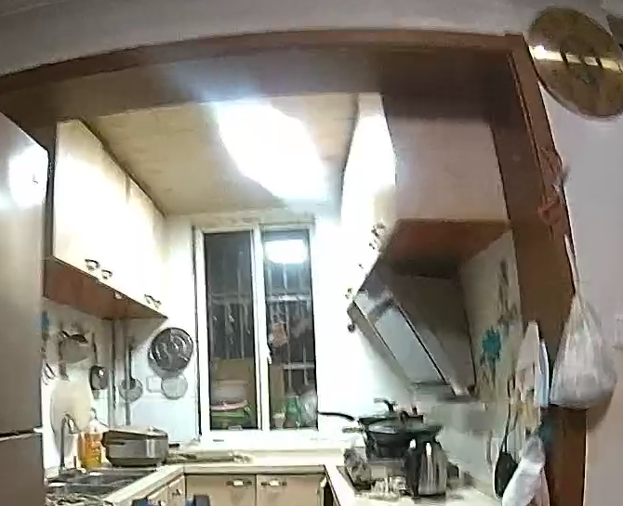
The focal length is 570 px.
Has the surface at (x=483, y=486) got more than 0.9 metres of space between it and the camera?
Yes.

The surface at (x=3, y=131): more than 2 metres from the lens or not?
No.

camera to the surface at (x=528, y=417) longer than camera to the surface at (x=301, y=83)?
No.

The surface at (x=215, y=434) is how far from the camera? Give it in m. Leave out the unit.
3.40

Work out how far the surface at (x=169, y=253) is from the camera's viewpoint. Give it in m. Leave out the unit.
3.59

